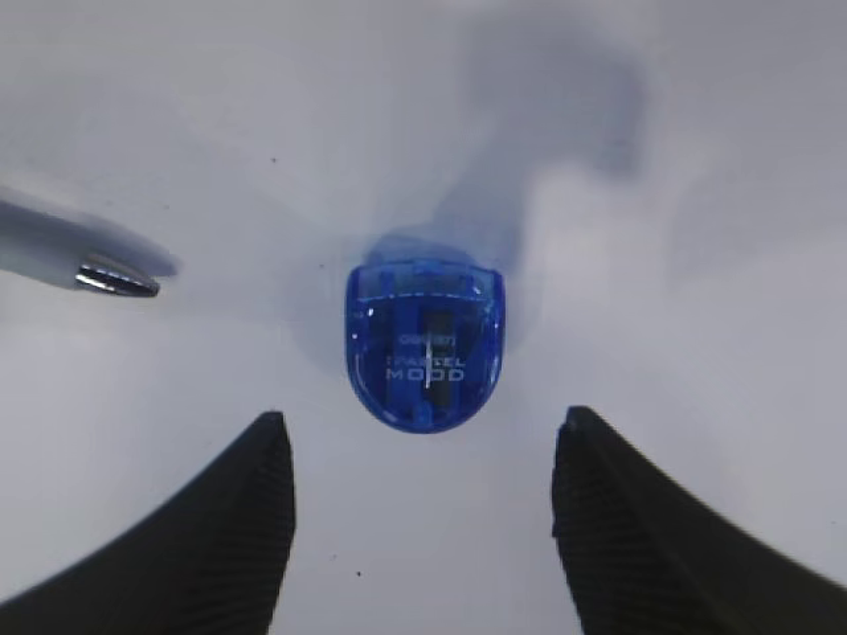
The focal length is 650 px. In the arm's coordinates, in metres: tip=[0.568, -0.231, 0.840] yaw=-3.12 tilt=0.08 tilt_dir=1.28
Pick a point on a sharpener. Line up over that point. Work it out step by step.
Sharpener: at (428, 347)
Going straight down, the gripper lands at: (420, 351)
Gap right in the image ≈ 0.002 m
Gap up in the image ≈ 0.000 m
Image right, in the arm's axes = (cos(yaw), sin(yaw)) = (cos(-3.12), sin(-3.12)) = (-1.000, -0.022)
Image up, in the arm's axes = (-sin(yaw), cos(yaw)) = (0.022, -1.000)
Move = gap right × image right + gap up × image up = 0.002 × (-1.000, -0.022) + 0.000 × (0.022, -1.000) = (-0.002, 0.000) m
Target = tip + move = (0.568, -0.231) + (-0.002, 0.000) = (0.566, -0.231) m
Length of the move = √((-0.002)² + 0.000²) = 0.002 m
Already lined up (within 0.02 m)? 0.002 < 0.02, so yes
